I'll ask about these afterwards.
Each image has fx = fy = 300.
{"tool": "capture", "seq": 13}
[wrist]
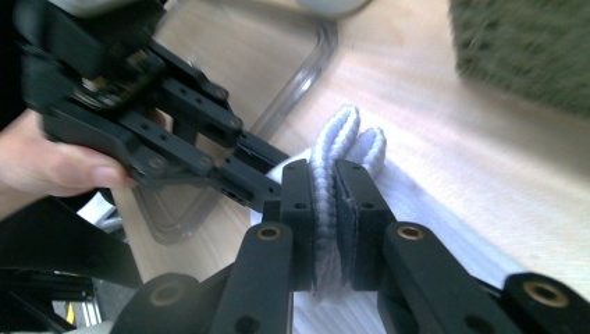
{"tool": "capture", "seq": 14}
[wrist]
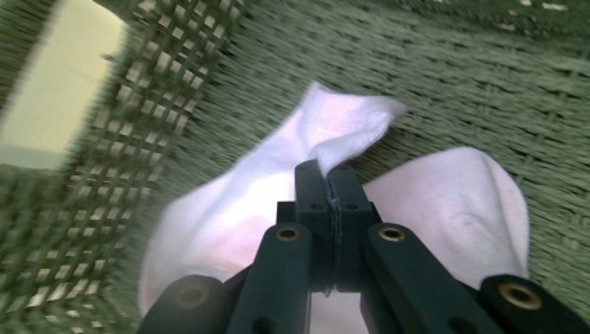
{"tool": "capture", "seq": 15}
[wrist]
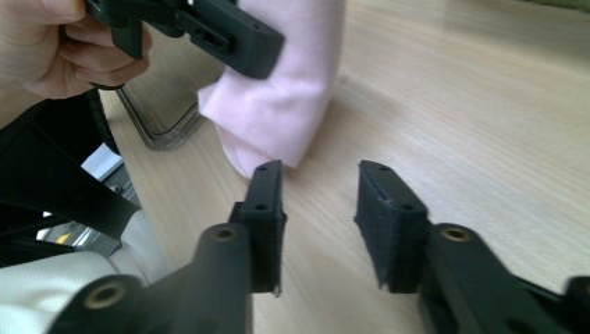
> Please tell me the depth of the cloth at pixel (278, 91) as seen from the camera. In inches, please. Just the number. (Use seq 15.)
5.3
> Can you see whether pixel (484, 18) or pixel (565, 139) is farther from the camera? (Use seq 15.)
pixel (484, 18)
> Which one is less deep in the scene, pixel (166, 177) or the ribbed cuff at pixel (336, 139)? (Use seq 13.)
ribbed cuff at pixel (336, 139)
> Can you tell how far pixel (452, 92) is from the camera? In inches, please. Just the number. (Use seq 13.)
6.1
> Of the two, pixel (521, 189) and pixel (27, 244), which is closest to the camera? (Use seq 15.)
pixel (521, 189)
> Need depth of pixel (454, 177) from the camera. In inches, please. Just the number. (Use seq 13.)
5.5
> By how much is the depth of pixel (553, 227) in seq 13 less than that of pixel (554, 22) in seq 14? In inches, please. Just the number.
0.8
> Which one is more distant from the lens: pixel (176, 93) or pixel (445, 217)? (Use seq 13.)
pixel (176, 93)
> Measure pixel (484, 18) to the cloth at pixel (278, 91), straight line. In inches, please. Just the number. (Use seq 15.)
4.3
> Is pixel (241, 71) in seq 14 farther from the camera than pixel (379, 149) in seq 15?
Yes.
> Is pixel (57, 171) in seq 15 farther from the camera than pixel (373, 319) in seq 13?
Yes.
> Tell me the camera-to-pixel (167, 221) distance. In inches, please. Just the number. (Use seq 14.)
7.0
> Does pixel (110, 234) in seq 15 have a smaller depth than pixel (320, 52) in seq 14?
No.
